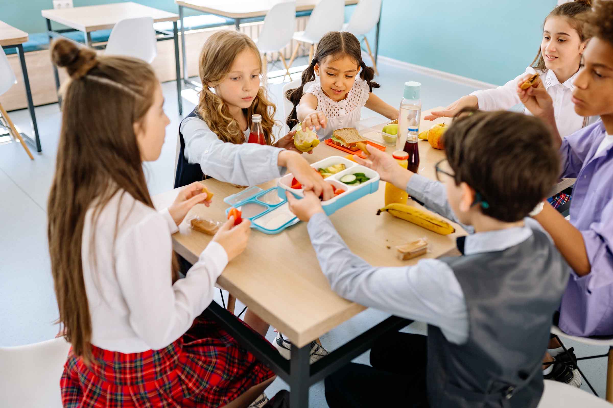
Operator: Of the orange lunch tray and the plastic food container near (x=337, y=183), is the latter farther from the camera? (Y/N)
Robot: N
Operator: How big is the depth gap between the clear water bottle near (x=409, y=113) and the banana near (x=419, y=218), in centimetres?
Robot: 42
Operator: What's the z-distance of the point at (x=18, y=336) from the camera, in centimetres?
Robot: 241
Operator: In this picture, how far from the camera is the point at (x=342, y=265), in centimetres?
Robot: 164
Operator: Range to the point at (x=607, y=34), in centimetres?
Robot: 179
